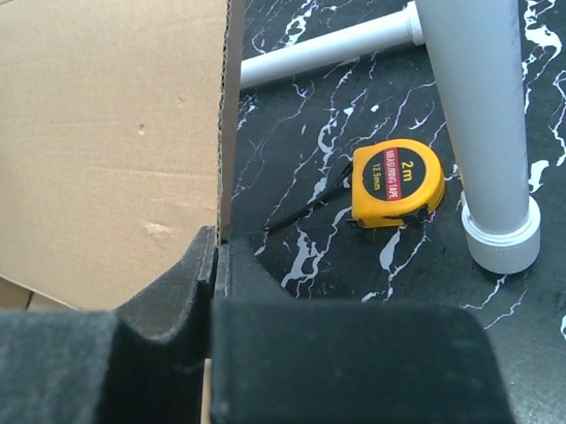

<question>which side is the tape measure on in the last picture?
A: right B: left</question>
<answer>A: right</answer>
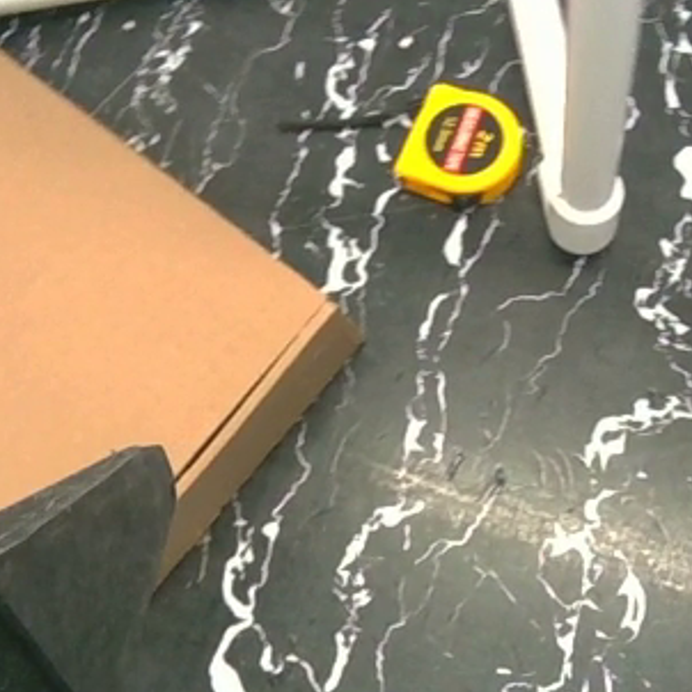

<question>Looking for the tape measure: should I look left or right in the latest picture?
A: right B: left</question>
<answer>A: right</answer>
